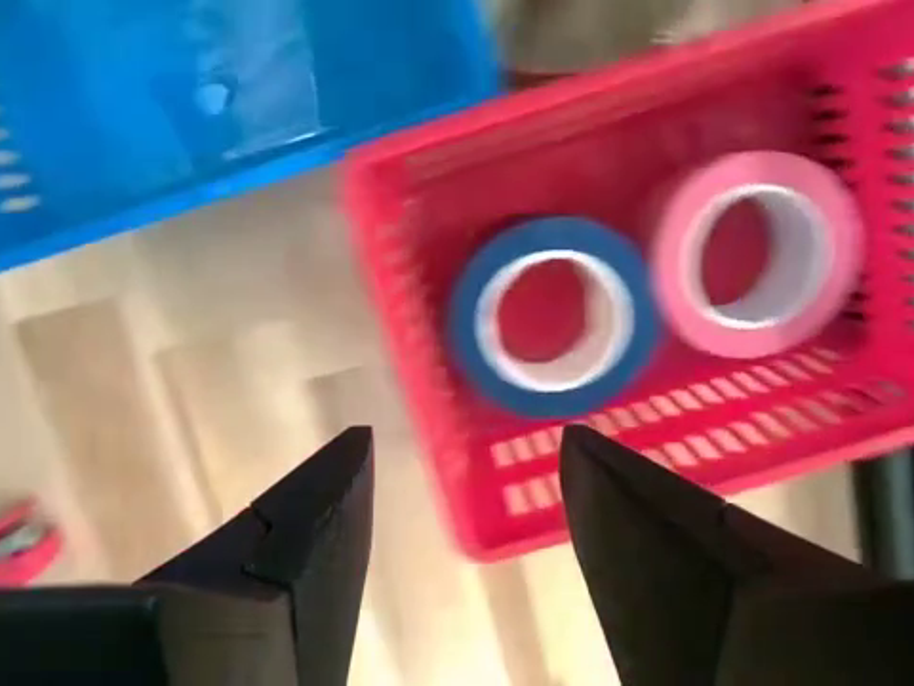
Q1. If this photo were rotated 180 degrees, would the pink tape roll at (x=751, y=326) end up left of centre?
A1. yes

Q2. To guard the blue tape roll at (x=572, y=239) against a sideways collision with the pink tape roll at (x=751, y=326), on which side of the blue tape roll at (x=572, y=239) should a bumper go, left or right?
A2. right

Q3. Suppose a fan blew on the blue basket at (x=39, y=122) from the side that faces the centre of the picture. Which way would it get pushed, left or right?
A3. left

